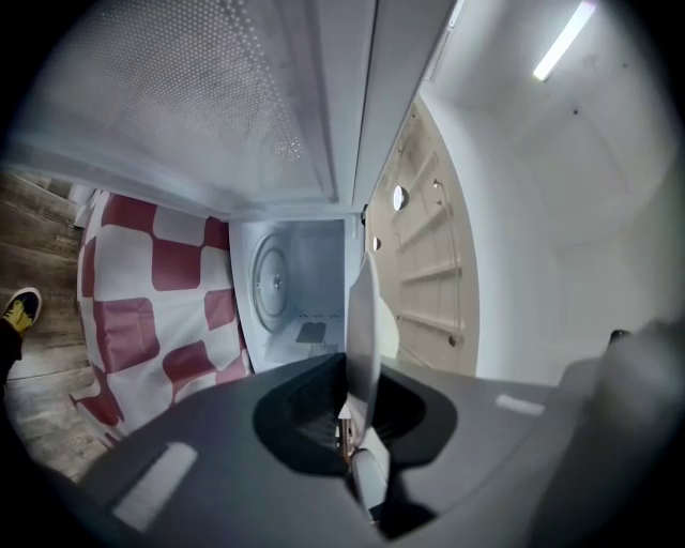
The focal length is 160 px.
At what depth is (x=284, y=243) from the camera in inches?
17.84

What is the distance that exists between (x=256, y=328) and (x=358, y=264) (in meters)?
0.244

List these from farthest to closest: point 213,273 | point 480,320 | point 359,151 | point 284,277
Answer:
1. point 480,320
2. point 284,277
3. point 213,273
4. point 359,151

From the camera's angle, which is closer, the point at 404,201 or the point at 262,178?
the point at 262,178

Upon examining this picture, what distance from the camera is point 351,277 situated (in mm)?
280

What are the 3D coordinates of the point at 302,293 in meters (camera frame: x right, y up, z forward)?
(-0.148, -0.070, 0.547)

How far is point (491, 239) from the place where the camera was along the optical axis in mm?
1287

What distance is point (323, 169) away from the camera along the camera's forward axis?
13.1cm

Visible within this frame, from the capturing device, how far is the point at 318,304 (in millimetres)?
556

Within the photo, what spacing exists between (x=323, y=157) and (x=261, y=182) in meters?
0.079

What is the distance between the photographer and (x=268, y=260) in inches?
14.04

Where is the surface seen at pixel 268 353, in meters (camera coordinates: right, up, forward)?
(-0.175, -0.183, 0.326)

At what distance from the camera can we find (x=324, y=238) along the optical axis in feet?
1.685

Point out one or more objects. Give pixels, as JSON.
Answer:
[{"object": "dish", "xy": [362, 316]}]

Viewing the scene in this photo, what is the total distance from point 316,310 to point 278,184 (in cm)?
46.4

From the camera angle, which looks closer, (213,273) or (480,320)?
(213,273)

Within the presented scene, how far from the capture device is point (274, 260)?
0.394 meters

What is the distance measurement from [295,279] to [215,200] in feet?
1.271
